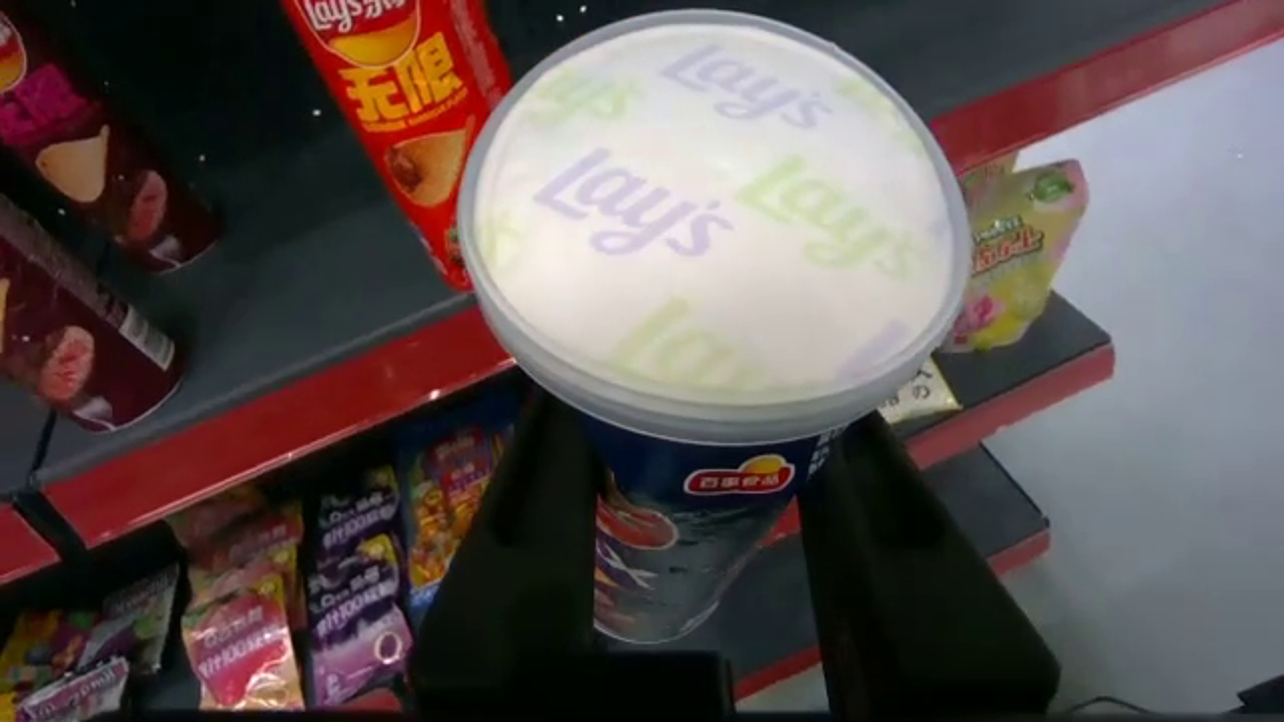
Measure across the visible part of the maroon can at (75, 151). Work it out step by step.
Real span: about 5.8 cm
Edge pixels: (46, 180), (114, 114)
Span in pixels = sqrt((114 - 46)^2 + (180 - 114)^2) = 95 px
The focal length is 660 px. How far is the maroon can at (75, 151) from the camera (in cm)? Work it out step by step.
Depth = focal length * real span / span in pixels = 660 * 5.8 / 95 = 40.3 cm
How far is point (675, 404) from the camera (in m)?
0.07
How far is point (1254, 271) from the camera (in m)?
1.39
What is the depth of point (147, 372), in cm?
36.1
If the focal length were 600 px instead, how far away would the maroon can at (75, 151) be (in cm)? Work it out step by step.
Depth = focal length * real span / span in pixels = 600 * 5.8 / 95 = 36.6 cm
